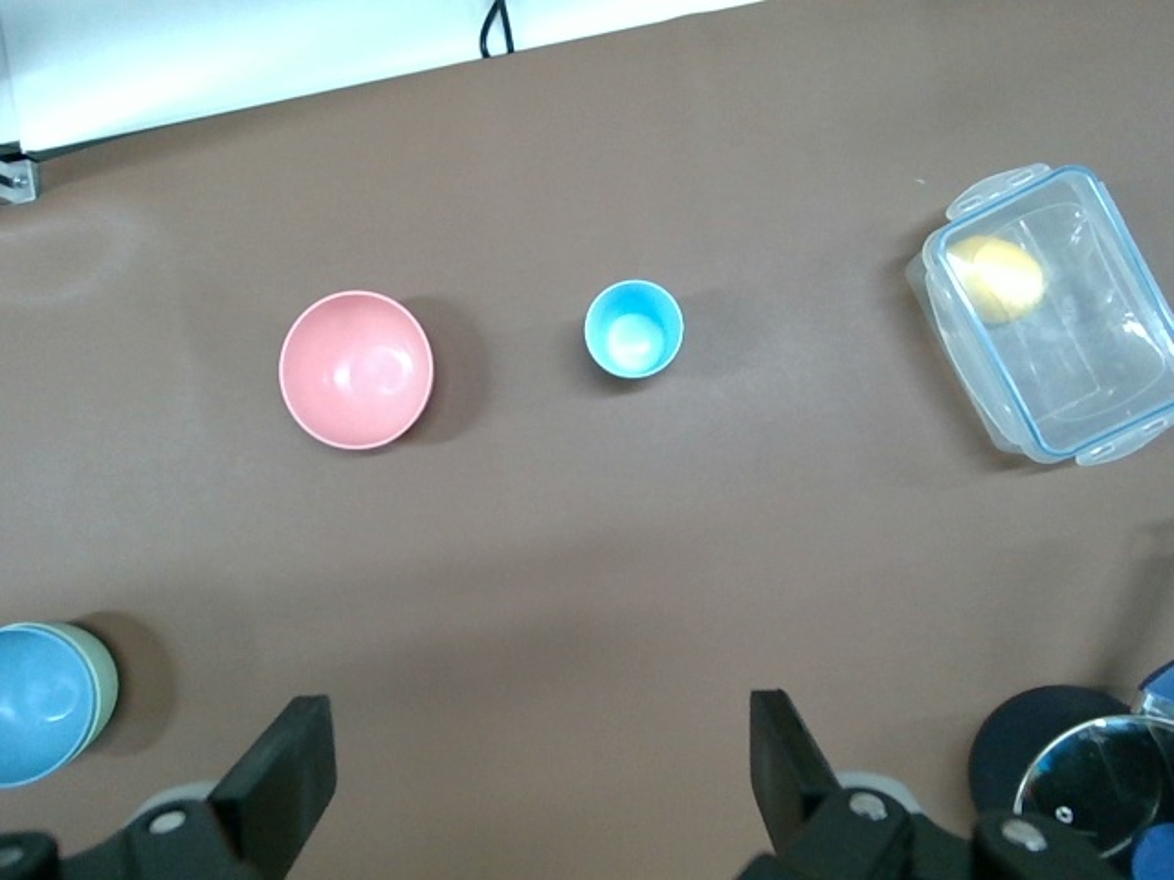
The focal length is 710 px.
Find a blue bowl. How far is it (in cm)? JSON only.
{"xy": [633, 329], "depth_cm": 61.9}
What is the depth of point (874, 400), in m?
0.613
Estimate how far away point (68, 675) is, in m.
0.629
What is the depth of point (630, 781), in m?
0.627
